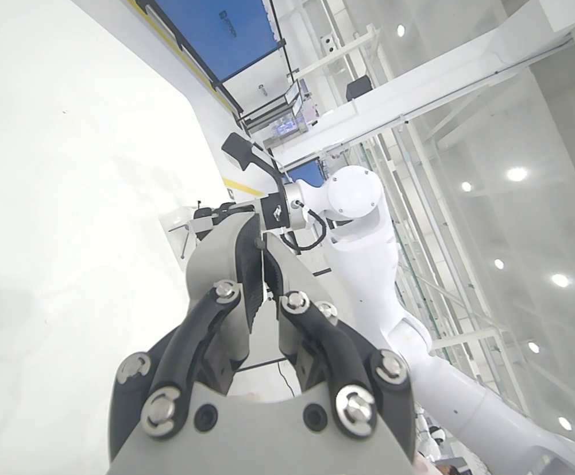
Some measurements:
As far as I can tell, the point at column 370, row 254 is thirty-eight centimetres from the camera.
The distance separating the point at column 82, row 46 and the point at column 348, row 138 is roughly three hundred four centimetres.
Seen from the camera, the point at column 348, row 138 lies at a depth of three hundred three centimetres.
Comparing how far the point at column 10, row 5 and the point at column 82, row 46 are from the camera, the farther is the point at column 82, row 46.
Between the point at column 99, row 199 and the point at column 439, row 134, the lens is nearest to the point at column 99, row 199.
